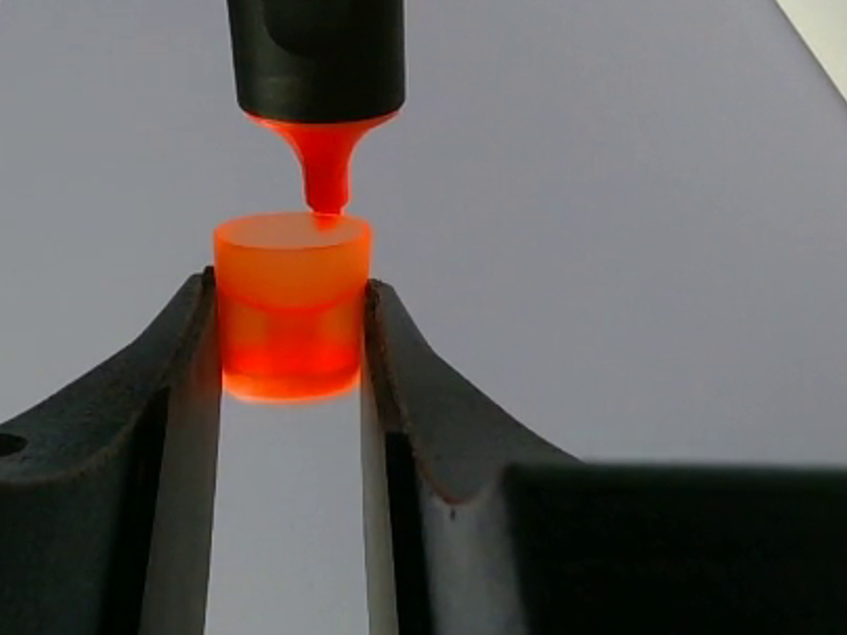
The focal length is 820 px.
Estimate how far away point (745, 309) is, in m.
0.600
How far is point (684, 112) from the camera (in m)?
0.604
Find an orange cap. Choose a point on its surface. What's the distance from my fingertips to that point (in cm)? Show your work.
Where the fingertips would meet: at (299, 298), depth ≈ 14.9 cm
Orange cap: at (290, 269), depth ≈ 13.5 cm
Forward = object depth − fingertip depth = 13.5 − 14.9 = -1.4 cm
Right of the fingertips ≈ -0.1 cm
Down from the fingertips ≈ -0.6 cm
Straight-line distance = √(forward² + right² + down²) = √((-1.4)² + (-0.1)² + (-0.6)²) = 1.5 cm
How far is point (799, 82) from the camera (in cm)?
59.3
